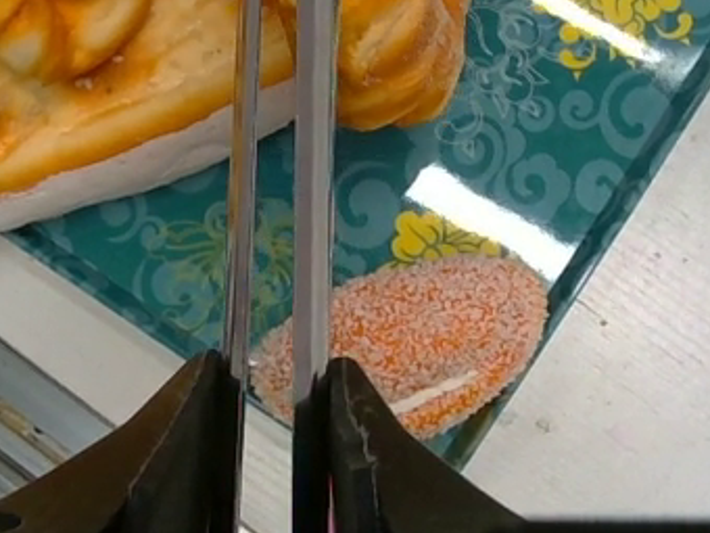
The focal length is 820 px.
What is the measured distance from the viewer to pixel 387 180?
34.2 cm

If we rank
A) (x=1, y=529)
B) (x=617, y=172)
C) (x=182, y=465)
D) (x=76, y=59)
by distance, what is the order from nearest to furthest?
(x=1, y=529) < (x=182, y=465) < (x=76, y=59) < (x=617, y=172)

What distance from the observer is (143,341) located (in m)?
0.348

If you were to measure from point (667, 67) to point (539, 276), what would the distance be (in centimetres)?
9.9

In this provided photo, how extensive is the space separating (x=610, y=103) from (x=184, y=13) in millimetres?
173

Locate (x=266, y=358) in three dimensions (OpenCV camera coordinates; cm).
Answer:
(-3.4, 3.5, 31.1)

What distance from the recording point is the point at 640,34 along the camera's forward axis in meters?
0.341

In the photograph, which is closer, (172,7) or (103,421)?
(172,7)

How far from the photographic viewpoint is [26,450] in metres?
0.354

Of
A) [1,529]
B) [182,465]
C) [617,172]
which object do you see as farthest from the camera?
[617,172]

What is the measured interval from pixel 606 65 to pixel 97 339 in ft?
0.796

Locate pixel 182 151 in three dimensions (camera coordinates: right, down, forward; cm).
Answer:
(-6.6, -4.4, 31.2)

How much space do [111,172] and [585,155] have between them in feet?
0.620

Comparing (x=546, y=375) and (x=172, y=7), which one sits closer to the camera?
(x=172, y=7)

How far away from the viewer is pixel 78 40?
286 mm

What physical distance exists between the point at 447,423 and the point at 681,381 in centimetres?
10.6

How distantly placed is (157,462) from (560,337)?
267 mm

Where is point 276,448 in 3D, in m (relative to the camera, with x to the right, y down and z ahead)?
(-0.033, 0.077, 0.342)

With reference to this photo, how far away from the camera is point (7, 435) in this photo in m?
0.355

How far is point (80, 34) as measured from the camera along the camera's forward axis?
285 millimetres

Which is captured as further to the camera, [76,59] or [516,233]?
[516,233]

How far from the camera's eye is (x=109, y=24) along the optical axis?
28.9 cm

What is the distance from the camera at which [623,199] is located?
1.075 feet
